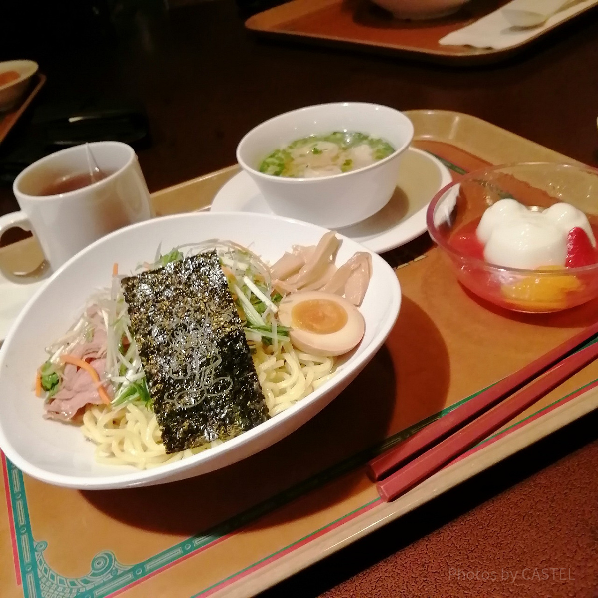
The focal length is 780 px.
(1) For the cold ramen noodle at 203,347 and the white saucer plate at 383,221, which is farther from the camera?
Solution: The white saucer plate is further.
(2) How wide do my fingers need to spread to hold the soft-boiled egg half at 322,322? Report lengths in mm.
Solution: I'd estimate 35 mm.
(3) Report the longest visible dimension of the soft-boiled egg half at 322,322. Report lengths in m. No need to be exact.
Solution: I make the soft-boiled egg half at 322,322 about 0.05 m.
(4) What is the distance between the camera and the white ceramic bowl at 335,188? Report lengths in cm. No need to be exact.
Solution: 49 cm or so.
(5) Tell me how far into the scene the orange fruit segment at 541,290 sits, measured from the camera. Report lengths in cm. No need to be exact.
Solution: Roughly 44 cm from the viewpoint.
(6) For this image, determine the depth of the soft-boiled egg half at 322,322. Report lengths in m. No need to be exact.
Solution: Depth: 0.44 m.
